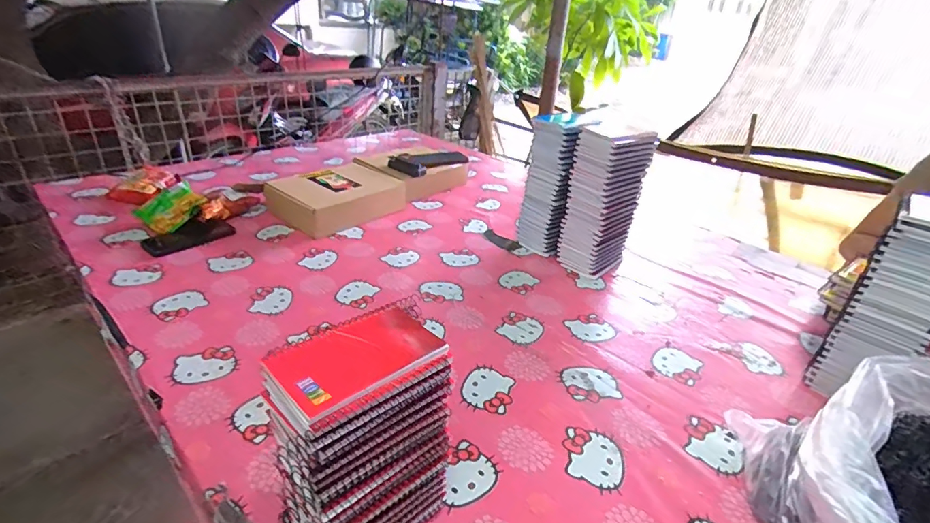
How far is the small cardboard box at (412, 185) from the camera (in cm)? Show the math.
Edges: (353, 159), (468, 167)
Physical size ≈ 33.4 cm
Size in the image = √((468 − 353)² + (167 − 159)²) = 115 px
Focal length ≈ 460 px
Depth = focal length × physical size / size in the image = 460 × 33.4 / 115 = 133.6 cm
